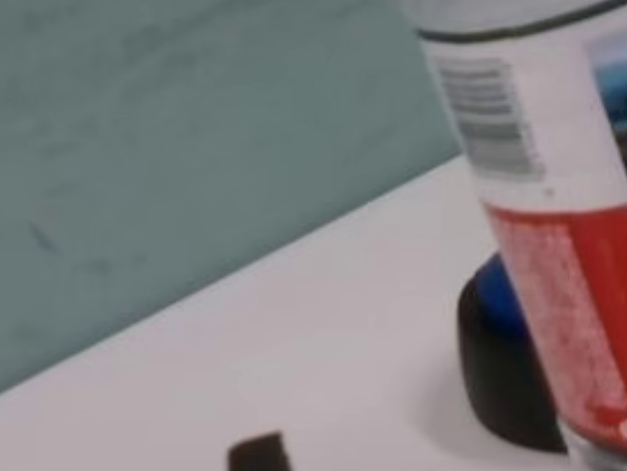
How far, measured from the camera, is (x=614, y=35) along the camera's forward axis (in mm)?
238

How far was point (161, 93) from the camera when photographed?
1.725 ft

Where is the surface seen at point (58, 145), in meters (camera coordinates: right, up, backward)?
(-0.096, 0.034, -0.512)

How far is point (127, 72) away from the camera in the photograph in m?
0.518

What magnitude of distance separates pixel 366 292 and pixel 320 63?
0.110m

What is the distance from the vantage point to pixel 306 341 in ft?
1.542

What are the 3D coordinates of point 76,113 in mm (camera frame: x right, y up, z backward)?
(-89, 46, -513)

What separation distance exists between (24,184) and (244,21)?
0.107m

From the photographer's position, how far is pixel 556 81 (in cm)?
24.4

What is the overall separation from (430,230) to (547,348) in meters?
0.238

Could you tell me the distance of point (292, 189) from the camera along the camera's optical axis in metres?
0.557

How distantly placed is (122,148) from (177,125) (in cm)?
2.4

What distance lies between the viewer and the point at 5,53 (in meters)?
0.497

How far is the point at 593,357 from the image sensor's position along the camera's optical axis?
0.885ft

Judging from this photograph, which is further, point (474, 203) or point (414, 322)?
point (474, 203)

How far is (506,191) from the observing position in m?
0.263

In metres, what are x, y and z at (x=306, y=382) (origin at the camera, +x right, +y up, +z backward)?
(-0.002, -0.047, -0.441)

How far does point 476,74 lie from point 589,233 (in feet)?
0.116

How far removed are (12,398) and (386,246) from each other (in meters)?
0.150
